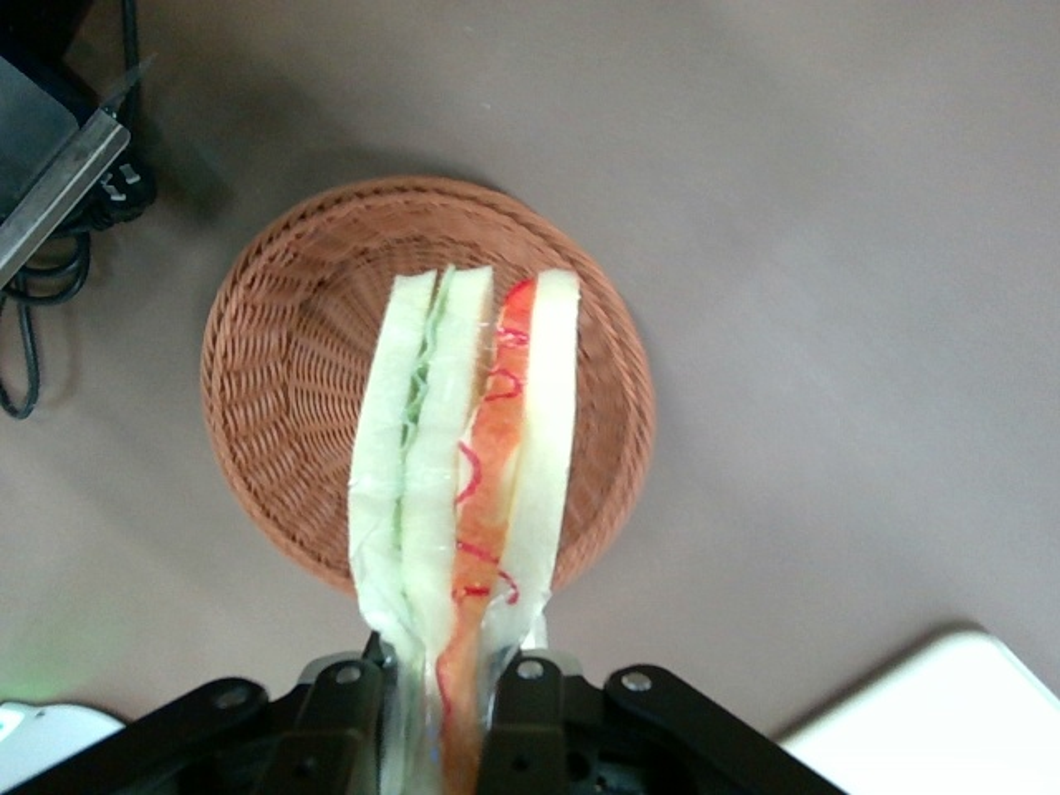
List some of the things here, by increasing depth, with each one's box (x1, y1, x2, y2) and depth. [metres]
black metal device: [0, 0, 156, 419]; 0.376 m
brown wicker basket: [200, 177, 654, 593]; 0.441 m
white rectangular object: [782, 631, 1060, 795]; 0.498 m

